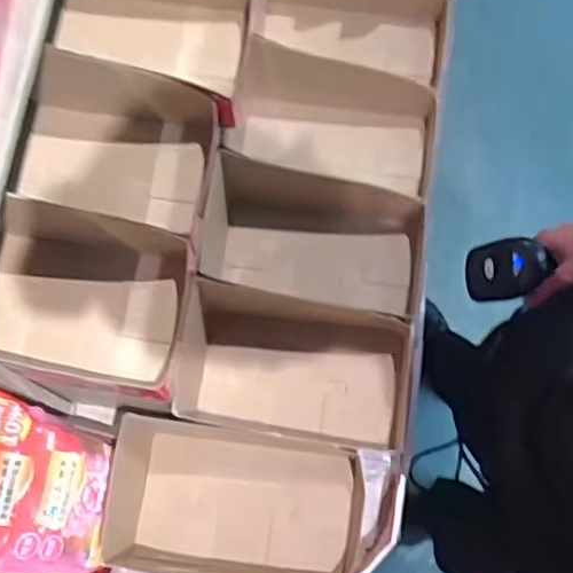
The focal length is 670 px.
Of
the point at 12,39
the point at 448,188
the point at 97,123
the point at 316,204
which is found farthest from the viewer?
the point at 448,188

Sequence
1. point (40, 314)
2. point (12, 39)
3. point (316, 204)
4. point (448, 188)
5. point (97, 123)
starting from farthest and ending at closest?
point (448, 188) > point (316, 204) > point (97, 123) > point (40, 314) > point (12, 39)

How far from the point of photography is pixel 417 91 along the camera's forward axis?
0.890 metres

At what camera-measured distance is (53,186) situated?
739mm

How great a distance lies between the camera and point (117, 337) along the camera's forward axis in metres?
0.680

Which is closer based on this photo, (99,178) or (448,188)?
(99,178)

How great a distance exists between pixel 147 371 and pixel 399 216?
1.234ft

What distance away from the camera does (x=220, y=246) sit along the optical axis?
858 mm

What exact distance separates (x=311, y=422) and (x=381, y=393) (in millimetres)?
91

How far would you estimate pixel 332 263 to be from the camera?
864 millimetres

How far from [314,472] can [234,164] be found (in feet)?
1.214

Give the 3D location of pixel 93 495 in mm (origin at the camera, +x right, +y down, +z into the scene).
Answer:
(-199, 216, 679)

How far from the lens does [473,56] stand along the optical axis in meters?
1.468

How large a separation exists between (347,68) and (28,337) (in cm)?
49.2

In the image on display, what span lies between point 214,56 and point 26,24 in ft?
0.707

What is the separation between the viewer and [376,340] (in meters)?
0.817

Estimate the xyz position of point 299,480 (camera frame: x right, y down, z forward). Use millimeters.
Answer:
(16, 230, 775)

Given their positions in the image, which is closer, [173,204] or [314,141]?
[173,204]

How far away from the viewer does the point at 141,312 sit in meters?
0.687

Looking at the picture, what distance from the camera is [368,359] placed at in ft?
2.666

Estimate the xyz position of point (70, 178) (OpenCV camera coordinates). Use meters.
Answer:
(-0.227, -0.111, 0.738)

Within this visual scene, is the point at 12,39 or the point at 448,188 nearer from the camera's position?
the point at 12,39

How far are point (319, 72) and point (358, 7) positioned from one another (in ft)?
0.541
